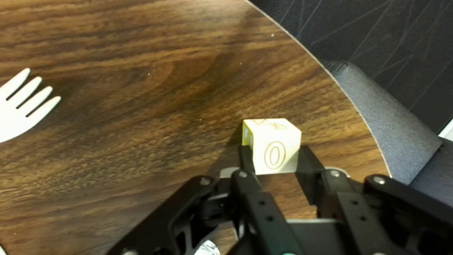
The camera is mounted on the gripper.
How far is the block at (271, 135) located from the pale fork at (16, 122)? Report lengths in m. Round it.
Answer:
About 0.15 meters.
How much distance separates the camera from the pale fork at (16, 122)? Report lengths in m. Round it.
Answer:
About 0.15 meters.
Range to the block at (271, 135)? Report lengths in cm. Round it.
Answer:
About 16 centimeters.
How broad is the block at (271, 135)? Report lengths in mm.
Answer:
About 31 millimeters.
